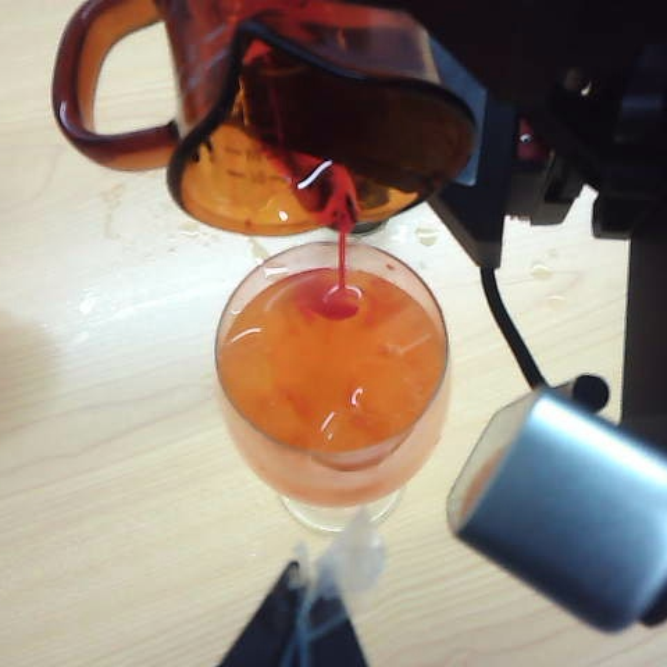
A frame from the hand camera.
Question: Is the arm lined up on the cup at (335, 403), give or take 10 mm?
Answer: Nope

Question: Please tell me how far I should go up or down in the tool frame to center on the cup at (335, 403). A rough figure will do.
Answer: Down by 1 in.

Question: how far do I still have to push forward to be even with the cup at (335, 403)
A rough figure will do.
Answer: 3 in.

